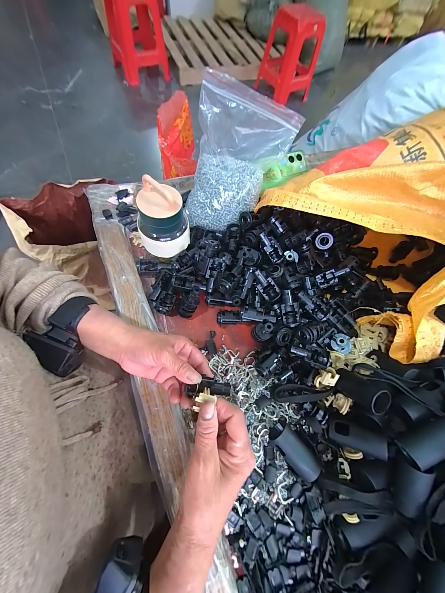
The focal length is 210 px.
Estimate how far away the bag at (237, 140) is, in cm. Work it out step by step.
Opposite edges: (260, 93), (190, 225)
Actual span ≈ 24.0 cm
Span in pixels = sqrt((260 - 190)^2 + (225 - 93)^2) = 149 px
Depth = focal length * actual span / span in pixels = 210 * 24.0 / 149 = 33.8 cm
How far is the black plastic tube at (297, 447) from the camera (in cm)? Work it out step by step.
Opposite edges: (272, 425), (317, 479)
Actual span ≈ 8.8 cm
Span in pixels = sqrt((317 - 272)^2 + (479 - 425)^2) = 70 px
Depth = focal length * actual span / span in pixels = 210 * 8.8 / 70 = 26.4 cm
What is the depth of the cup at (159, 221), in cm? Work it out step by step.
Opposite edges: (152, 177), (156, 256)
Actual span ≈ 11.8 cm
Span in pixels = sqrt((156 - 152)^2 + (256 - 177)^2) = 79 px
Depth = focal length * actual span / span in pixels = 210 * 11.8 / 79 = 31.4 cm
